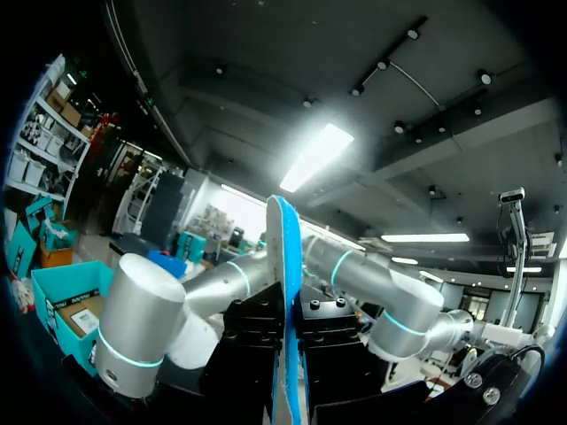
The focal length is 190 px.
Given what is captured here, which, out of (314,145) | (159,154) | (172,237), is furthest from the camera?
(159,154)

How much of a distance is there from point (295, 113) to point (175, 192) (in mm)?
2249

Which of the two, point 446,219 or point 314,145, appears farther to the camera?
point 446,219

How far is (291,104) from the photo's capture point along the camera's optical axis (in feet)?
8.531

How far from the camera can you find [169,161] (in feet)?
16.458

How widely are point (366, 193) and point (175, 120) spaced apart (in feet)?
15.450

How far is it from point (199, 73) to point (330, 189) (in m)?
4.021

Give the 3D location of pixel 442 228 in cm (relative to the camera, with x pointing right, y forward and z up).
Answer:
(378.4, 358.3, -23.4)

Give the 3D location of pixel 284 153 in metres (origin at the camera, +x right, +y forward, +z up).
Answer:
(-0.171, 4.297, 1.583)

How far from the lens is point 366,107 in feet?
6.782

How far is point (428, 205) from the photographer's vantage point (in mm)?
3397

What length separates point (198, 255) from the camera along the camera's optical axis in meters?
1.831

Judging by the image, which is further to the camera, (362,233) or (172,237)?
(362,233)

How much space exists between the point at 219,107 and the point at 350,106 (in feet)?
8.763

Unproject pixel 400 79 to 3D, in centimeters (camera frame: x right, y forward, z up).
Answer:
(120.8, 136.3, 156.0)

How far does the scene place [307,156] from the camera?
234.3 centimetres

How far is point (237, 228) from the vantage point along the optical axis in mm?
6414

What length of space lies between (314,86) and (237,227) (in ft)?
17.590

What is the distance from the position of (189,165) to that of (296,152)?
4.200m

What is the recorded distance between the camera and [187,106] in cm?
306.5

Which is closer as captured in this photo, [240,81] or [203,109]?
[240,81]

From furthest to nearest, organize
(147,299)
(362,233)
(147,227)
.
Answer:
(362,233), (147,227), (147,299)

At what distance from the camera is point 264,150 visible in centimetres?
452.1
